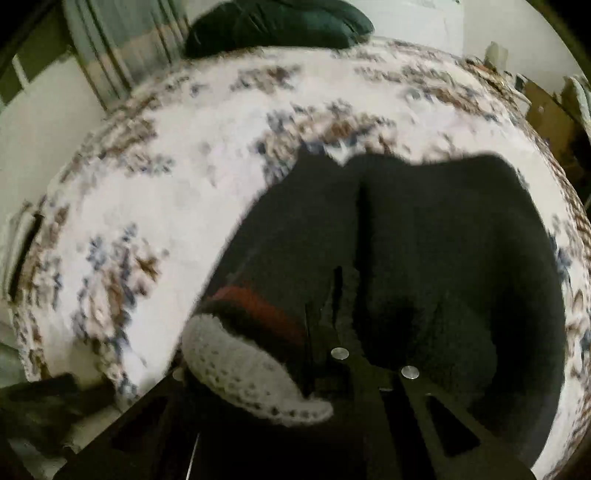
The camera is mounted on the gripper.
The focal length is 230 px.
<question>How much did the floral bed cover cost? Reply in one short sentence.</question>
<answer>The photo can't tell me what it cost.</answer>
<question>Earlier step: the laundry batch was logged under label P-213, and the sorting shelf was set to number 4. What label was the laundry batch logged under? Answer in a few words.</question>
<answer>Label P-213</answer>
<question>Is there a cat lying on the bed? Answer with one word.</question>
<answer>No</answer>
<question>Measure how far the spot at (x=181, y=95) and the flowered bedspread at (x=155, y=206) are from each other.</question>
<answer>Around 47.7 centimeters.</answer>
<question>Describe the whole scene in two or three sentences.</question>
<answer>The view looks down at a bed with a pale cover printed with brown and blue flowers. A dark piece of clothing is spread out on it, with a light grey knitted item near the gripper at the bottom. A dark green, cushion-like item lies at the far end of the bed.</answer>
